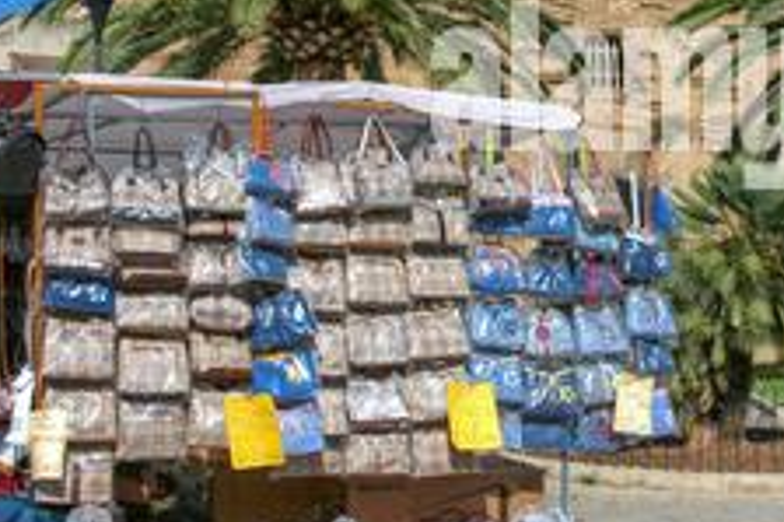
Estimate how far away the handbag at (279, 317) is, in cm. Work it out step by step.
Opposite edges: (251, 321), (316, 321)
Actual span ≈ 25.8 cm
Span in the image = 316 - 251 = 65 px
Focal length ≈ 1570 px
Distance = focal length · actual span / span in the image = 1570 · 25.8 / 65 = 623.2 cm
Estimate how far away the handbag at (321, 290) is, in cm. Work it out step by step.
Opposite edges: (289, 283), (346, 283)
Actual span ≈ 23.2 cm
Span in the image = 346 - 289 = 57 px
Distance = focal length · actual span / span in the image = 1570 · 23.2 / 57 = 639.0 cm
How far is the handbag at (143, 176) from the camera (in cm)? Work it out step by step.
Opposite edges: (146, 127), (146, 223)
Actual span ≈ 37.4 cm
Span in the image = 223 - 127 = 96 px
Distance = focal length · actual span / span in the image = 1570 · 37.4 / 96 = 611.6 cm
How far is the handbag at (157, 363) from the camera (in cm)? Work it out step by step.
Opposite edges: (117, 367), (188, 367)
Actual span ≈ 27.5 cm
Span in the image = 188 - 117 = 71 px
Distance = focal length · actual span / span in the image = 1570 · 27.5 / 71 = 608.1 cm
